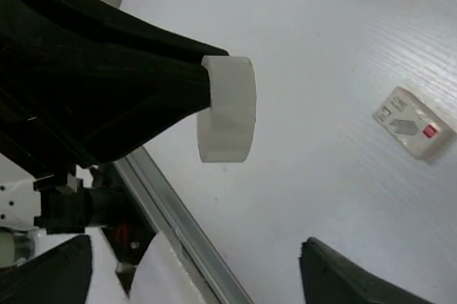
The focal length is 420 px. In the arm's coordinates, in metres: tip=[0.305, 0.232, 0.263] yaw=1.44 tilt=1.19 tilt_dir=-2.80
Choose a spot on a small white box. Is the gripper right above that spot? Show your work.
Small white box: at (404, 116)
Going straight down, the gripper lands at: (447, 239)
Offset right in the image: about -0.020 m
Offset up in the image: about 0.096 m
Image right, in the arm's axes = (cos(yaw), sin(yaw)) = (cos(1.44), sin(1.44)) = (0.130, 0.991)
Image up, in the arm's axes = (-sin(yaw), cos(yaw)) = (-0.991, 0.130)
Move = offset right * image right + offset up * image up = -0.020 * (0.130, 0.991) + 0.096 * (-0.991, 0.130) = (-0.098, -0.007) m
New position = tip + move = (0.305, 0.232) + (-0.098, -0.007) = (0.207, 0.225) m
Length of the move = sqrt((-0.098)^2 + (-0.007)^2) = 0.098 m
Lined up (within 0.02 m)? 0.098 >= 0.02, so no
